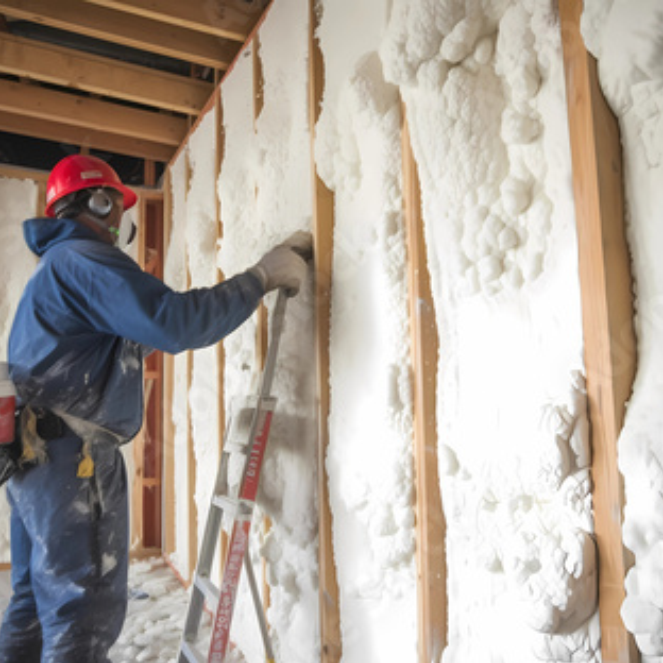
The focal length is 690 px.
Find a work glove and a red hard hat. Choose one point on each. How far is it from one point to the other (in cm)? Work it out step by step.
Work glove: at (285, 264), depth: about 188.7 cm
Red hard hat: at (83, 179), depth: about 210.3 cm
Offset in the image plane: about 67.6 cm
Depth offset = 210.3 - 188.7 = 21.6 cm
Total distance = sqrt(offset in the image plane^2 + depth offset^2) = sqrt(67.6^2 + 21.6^2) = 71.0 cm
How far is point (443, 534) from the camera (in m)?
1.574
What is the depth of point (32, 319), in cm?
193.1
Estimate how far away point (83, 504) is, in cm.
182.6
